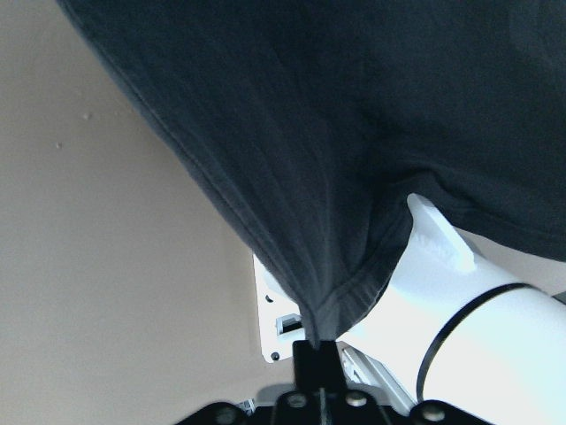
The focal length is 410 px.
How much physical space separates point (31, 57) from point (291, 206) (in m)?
0.22

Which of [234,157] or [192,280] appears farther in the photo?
[192,280]

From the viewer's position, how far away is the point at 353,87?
29.9 cm

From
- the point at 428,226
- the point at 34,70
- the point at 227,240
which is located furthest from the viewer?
the point at 227,240

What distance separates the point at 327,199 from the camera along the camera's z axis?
22.1 cm

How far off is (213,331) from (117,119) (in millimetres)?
220

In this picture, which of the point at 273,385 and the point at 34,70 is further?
the point at 34,70

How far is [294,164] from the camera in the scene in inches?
8.86

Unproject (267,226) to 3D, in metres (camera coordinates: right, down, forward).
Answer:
(-0.007, 0.005, 0.181)

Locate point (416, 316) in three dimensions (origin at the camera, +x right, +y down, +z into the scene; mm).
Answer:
(67, 51, 208)

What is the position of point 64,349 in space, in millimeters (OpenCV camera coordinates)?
(-195, 119, 364)

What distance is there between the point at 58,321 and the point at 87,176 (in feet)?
0.45

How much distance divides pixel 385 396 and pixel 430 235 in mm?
127

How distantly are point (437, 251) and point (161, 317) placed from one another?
268 millimetres

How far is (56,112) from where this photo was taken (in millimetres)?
291

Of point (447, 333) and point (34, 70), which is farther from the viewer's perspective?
point (34, 70)

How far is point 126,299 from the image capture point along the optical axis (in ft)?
1.21

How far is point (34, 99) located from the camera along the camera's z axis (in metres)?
0.28

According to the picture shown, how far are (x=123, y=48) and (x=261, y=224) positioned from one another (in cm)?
11.3

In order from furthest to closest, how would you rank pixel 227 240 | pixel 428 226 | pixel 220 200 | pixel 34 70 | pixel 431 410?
pixel 227 240 → pixel 34 70 → pixel 428 226 → pixel 220 200 → pixel 431 410

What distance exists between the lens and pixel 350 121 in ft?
0.96

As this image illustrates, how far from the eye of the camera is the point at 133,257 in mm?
354

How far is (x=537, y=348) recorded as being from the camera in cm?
18.6
